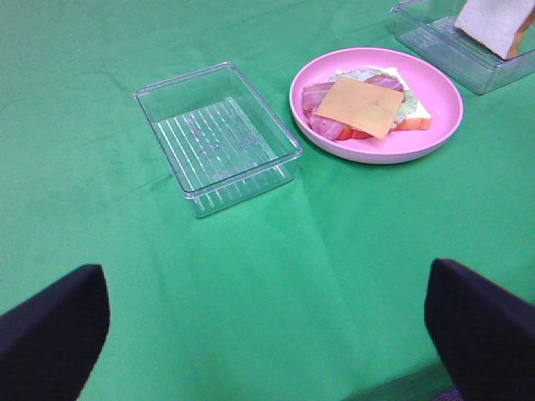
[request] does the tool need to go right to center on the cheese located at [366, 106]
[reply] Yes.
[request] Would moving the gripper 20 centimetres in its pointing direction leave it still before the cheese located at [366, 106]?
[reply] Yes.
